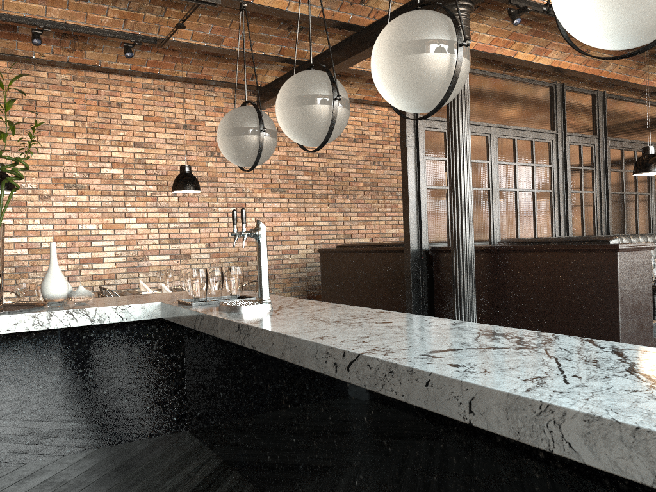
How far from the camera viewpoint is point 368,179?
9.54 m

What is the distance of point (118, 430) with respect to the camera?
3.60 meters

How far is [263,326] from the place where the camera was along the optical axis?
7.71ft

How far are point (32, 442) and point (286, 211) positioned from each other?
5.76 m

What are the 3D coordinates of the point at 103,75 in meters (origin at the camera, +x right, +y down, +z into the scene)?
(-2.90, -2.21, 7.35)

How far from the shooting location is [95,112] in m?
7.29

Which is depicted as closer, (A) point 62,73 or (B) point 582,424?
(B) point 582,424

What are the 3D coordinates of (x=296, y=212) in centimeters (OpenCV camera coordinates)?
(-49, -52, 884)

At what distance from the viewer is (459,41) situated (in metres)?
1.79

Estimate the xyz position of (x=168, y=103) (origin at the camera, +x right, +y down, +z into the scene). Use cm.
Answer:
(-219, -195, 778)

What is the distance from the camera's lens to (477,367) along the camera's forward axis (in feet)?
4.86

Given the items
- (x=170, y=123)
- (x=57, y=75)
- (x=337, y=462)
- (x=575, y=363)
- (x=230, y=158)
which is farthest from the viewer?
(x=170, y=123)

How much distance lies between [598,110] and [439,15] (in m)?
6.42

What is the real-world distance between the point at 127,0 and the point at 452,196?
3702mm

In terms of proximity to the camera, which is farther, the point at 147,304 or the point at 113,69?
the point at 113,69

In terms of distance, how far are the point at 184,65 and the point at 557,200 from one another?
16.4 feet

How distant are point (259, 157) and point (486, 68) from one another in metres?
6.16

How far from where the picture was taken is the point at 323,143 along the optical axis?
2.51 m

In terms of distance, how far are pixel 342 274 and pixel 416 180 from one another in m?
1.83

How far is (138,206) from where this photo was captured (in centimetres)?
756

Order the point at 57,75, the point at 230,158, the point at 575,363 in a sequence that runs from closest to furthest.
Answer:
the point at 575,363
the point at 230,158
the point at 57,75

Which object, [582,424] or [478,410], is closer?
[582,424]

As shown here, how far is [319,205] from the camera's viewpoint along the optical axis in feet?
29.7
